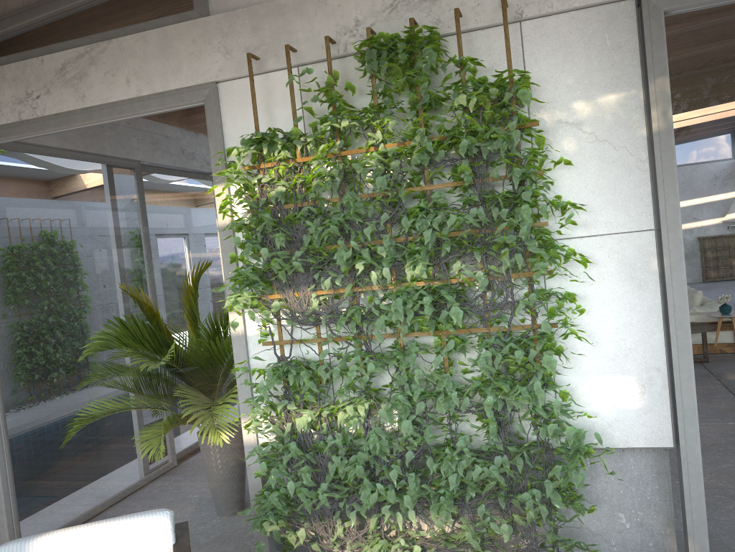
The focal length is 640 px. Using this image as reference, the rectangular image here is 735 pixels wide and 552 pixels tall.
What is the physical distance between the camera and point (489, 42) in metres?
2.84

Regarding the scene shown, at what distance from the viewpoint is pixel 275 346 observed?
3.25m

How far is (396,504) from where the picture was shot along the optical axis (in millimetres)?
2933

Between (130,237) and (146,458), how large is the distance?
1235mm

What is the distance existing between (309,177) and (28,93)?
5.99ft

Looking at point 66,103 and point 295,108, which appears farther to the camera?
point 66,103

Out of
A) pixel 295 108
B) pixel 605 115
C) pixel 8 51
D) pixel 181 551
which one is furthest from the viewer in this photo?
pixel 8 51

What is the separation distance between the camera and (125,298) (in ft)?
11.6

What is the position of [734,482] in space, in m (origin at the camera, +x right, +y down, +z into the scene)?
(1.55, 0.87, 2.69)

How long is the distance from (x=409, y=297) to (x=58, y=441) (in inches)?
93.0

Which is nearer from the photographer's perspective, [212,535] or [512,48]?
[512,48]

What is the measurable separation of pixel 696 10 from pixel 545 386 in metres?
1.67

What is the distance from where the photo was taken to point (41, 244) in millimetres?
3664

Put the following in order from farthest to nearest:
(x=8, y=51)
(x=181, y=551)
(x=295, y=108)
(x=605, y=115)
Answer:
(x=8, y=51) → (x=295, y=108) → (x=605, y=115) → (x=181, y=551)

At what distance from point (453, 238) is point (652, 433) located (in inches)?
47.4

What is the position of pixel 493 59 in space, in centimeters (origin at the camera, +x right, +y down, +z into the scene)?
(56, -97, 284)

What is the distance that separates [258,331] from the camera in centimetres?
322

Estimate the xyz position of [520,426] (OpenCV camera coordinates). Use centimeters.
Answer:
(66, 65, 276)

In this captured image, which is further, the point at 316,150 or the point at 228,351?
the point at 228,351

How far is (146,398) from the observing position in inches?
139

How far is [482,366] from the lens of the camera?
268cm

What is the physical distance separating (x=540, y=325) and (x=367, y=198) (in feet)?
3.11

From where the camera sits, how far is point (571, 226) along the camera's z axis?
279cm
